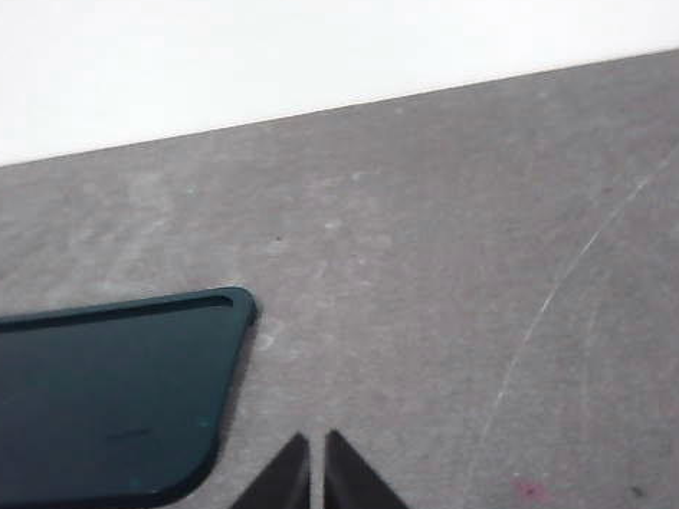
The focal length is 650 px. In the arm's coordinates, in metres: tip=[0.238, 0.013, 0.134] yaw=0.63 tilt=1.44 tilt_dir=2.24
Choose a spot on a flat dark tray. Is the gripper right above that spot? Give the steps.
Flat dark tray: at (42, 401)
Going straight down, the gripper lands: below the picture
Gap right in the picture ~ -0.179 m
Gap up in the picture ~ 0.189 m
Picture right, in the arm's axes = (cos(yaw), sin(yaw)) = (cos(0.63), sin(0.63)) = (0.808, 0.589)
Picture up, in the arm's axes = (-sin(yaw), cos(yaw)) = (-0.589, 0.808)
Move = gap right * picture right + gap up * picture up = -0.179 * (0.808, 0.589) + 0.189 * (-0.589, 0.808) = (-0.256, 0.047) m
New position = tip + move = (0.238, 0.013) + (-0.256, 0.047) = (-0.018, 0.060) m
Length of the move = sqrt((-0.256)**2 + 0.047**2) = 0.260 m
Lined up (within 0.02 m)? 0.260 >= 0.02, so no
